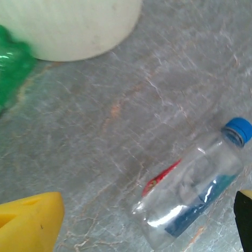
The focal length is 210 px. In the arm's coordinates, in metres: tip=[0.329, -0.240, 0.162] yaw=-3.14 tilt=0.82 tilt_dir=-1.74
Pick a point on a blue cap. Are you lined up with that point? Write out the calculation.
Blue cap: pixel (240, 129)
Where the gripper would land if lowered straight down: (124, 202)
Offset right in the picture: about 0.121 m
Offset up in the picture: about 0.074 m
Picture right, in the arm's axes = (cos(yaw), sin(yaw)) = (cos(-3.14), sin(-3.14)) = (-1.000, -0.002)
Picture up, in the arm's axes = (-sin(yaw), cos(yaw)) = (0.002, -1.000)
Move = offset right * picture right + offset up * picture up = 0.121 * (-1.000, -0.002) + 0.074 * (0.002, -1.000) = (-0.121, -0.074) m
New position = tip + move = (0.329, -0.240) + (-0.121, -0.074) = (0.208, -0.314) m
Distance to move = sqrt((-0.121)^2 + (-0.074)^2) = 0.142 m
Lined up (within 0.02 m)? 0.142 >= 0.02, so no
